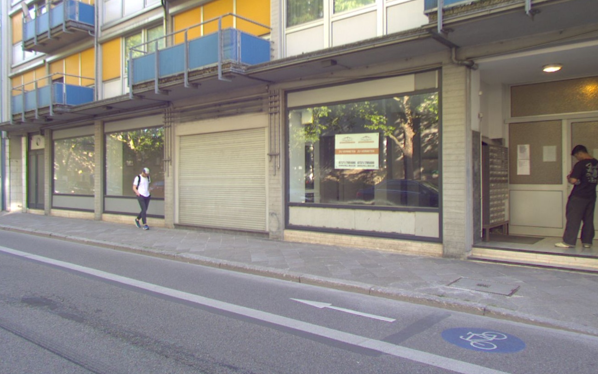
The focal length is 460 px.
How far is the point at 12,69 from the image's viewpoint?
19805 mm

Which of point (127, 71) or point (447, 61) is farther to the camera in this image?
point (127, 71)

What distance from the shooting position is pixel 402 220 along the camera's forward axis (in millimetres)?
8799

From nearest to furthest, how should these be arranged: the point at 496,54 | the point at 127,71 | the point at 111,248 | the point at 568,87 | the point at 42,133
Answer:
the point at 496,54, the point at 568,87, the point at 111,248, the point at 127,71, the point at 42,133

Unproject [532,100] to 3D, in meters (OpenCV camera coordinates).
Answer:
(4.69, -1.70, 9.64)

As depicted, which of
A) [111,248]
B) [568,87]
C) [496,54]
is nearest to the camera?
[496,54]

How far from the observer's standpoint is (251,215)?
437 inches

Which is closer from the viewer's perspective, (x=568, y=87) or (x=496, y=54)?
(x=496, y=54)

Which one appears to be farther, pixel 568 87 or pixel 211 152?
pixel 211 152

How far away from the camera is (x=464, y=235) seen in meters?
8.03

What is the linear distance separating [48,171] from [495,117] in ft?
52.7

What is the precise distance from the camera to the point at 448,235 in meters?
8.19

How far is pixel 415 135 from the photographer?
16624 mm

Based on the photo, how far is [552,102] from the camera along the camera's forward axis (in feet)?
30.9

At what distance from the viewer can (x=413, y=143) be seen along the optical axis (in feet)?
54.7

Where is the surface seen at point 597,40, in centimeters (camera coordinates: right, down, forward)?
(439, -211, 711)

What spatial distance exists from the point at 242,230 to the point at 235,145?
6.77 feet

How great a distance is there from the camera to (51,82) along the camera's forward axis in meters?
17.6

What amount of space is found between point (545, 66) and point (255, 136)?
6.03 m

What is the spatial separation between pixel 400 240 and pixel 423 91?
8.87 feet

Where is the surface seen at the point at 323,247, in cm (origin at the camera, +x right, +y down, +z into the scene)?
(50, 121, 963)

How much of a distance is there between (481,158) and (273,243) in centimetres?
458

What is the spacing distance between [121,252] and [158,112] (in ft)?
15.7
